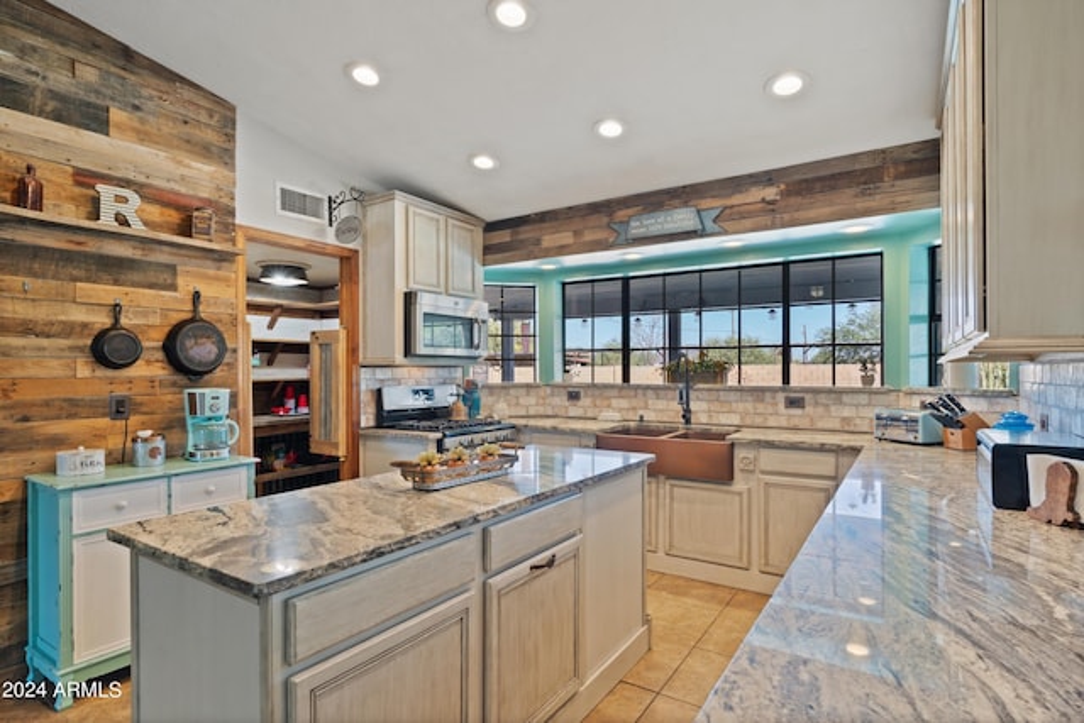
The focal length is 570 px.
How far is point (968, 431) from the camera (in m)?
2.854
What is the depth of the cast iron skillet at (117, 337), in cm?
287.1
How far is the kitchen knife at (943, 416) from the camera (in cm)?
291.0
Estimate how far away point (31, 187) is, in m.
2.561
